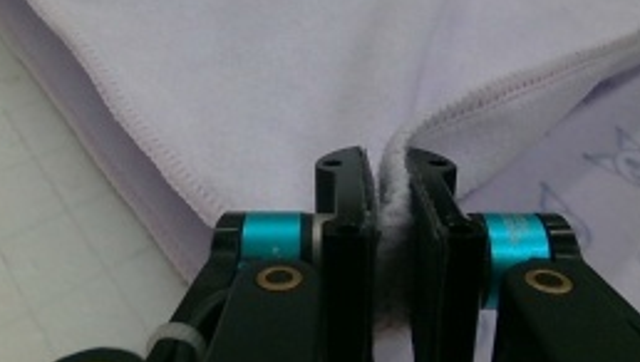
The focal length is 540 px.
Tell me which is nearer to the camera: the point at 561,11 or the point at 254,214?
the point at 254,214

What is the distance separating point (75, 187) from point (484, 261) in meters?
0.124

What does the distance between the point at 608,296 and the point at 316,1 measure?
0.187 m

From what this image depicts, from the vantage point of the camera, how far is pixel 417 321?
0.298 feet

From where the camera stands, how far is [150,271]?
14.3 cm

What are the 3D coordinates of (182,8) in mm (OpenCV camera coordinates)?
(-54, -68, 211)

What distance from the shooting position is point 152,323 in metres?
0.135

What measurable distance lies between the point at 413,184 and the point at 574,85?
0.122m

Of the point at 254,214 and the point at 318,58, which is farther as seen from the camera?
the point at 318,58

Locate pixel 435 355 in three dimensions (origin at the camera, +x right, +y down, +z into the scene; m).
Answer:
(0.018, 0.027, 0.084)

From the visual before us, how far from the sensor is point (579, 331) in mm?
62

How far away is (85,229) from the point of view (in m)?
0.149

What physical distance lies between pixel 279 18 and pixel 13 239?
0.417ft

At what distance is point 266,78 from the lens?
193mm

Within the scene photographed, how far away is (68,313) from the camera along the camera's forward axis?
13.3 cm

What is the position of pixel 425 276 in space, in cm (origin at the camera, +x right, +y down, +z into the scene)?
(1.7, 1.5, 8.7)

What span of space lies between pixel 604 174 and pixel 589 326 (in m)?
0.151

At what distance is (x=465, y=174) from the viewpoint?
169 millimetres

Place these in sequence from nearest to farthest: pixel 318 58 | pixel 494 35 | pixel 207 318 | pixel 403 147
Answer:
pixel 207 318 → pixel 403 147 → pixel 318 58 → pixel 494 35

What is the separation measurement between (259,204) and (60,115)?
7.9 cm

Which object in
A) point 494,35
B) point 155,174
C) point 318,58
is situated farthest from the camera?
point 494,35

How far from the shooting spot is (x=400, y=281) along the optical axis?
9.4 cm

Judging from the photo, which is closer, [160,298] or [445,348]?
[445,348]
